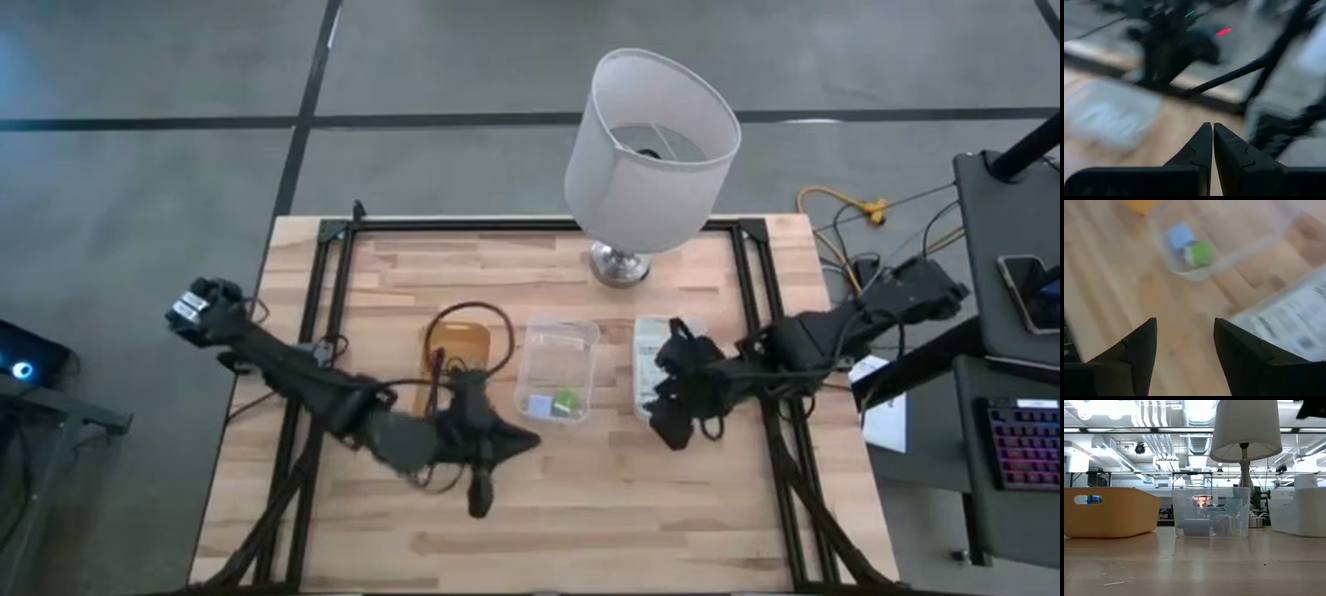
### Which way is the green cube near x=1201, y=253 from the hand, and how far along each of the hand's axes? Use centimetres.
Right 4.2 cm, up 2.0 cm, forward 22.4 cm.

### With 40 cm more along my pointing direction, would I still be short of the bluish cube near x=1178, y=236? Write 1 for yes and 0 for no.
0

### For pointing straight at the bluish cube near x=1178, y=236, is the needed shift up or down in the camera frame?
Up.

